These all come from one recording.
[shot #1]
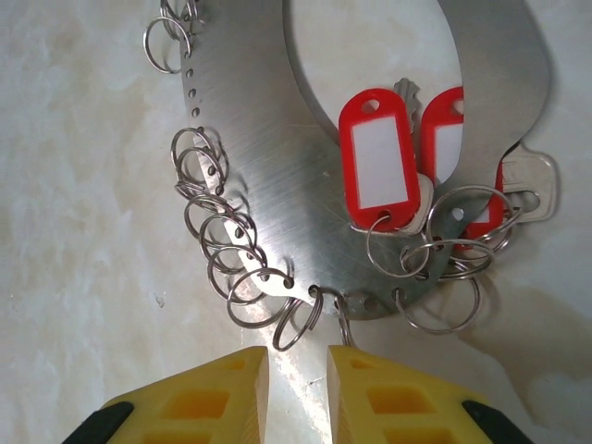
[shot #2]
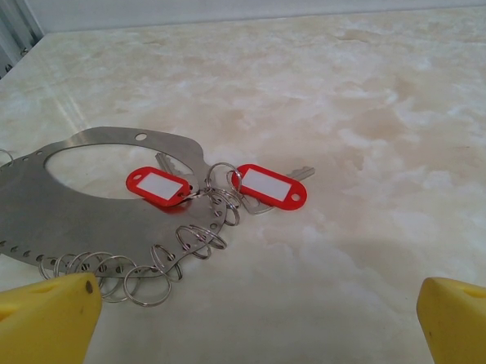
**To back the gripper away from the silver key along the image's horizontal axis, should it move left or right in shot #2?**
right

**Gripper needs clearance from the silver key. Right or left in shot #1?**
left

